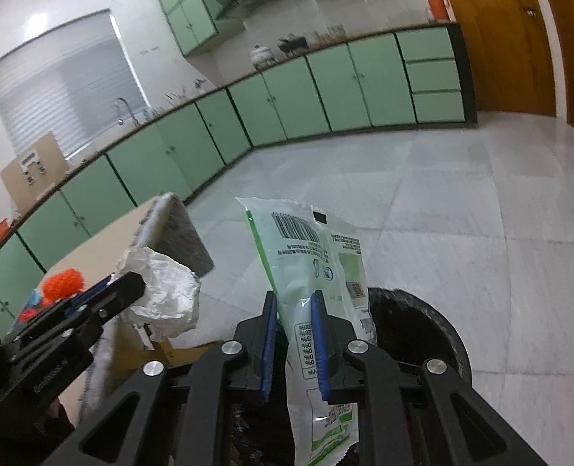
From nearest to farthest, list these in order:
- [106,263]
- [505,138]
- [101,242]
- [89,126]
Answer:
[106,263] → [101,242] → [505,138] → [89,126]

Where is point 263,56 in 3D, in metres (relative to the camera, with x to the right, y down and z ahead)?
(-0.233, -1.678, 2.034)

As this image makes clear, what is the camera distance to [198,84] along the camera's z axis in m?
2.480

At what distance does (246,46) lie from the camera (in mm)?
2324

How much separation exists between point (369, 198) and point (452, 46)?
1233mm

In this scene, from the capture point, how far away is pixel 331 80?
170.4cm

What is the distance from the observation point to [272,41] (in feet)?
7.071

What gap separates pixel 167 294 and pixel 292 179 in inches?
60.03

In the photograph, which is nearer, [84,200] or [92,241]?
[92,241]

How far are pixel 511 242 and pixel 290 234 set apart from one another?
90.7cm

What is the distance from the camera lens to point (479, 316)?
20.60 inches

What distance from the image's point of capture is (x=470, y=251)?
0.693 meters

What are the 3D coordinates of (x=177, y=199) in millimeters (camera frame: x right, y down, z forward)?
(-264, -81, 581)

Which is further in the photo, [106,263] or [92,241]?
[92,241]

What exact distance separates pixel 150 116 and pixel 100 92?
2.069 feet

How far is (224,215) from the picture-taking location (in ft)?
5.253

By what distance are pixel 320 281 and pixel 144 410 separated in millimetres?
100

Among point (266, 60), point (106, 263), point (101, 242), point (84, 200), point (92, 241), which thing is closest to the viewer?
point (106, 263)

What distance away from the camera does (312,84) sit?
5.915 feet

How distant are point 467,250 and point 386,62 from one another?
141.2 cm

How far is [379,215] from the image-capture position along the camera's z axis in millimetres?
1027

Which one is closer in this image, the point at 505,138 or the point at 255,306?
the point at 255,306

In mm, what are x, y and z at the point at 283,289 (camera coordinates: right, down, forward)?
(-2, 26, 117)
